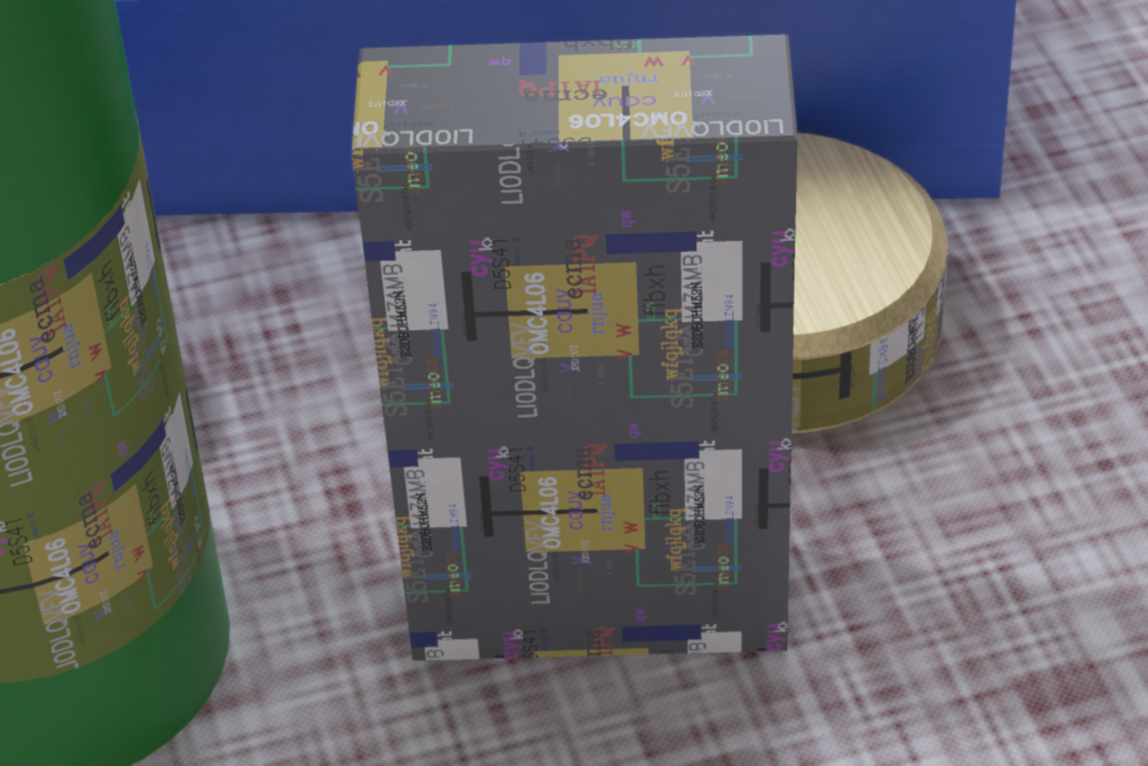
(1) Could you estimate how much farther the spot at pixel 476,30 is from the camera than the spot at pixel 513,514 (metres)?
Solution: Approx. 0.107 meters.
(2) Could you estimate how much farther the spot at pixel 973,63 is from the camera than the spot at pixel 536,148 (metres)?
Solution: Approx. 0.189 meters.
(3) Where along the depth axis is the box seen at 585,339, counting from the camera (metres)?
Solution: Approx. 0.632 meters.
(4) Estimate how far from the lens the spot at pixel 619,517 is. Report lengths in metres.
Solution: Approx. 0.672 meters.
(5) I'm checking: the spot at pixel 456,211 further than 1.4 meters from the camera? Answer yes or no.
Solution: No.
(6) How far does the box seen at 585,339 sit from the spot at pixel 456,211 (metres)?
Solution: Approx. 0.045 meters.
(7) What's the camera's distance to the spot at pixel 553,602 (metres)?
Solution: Approx. 0.692 meters.
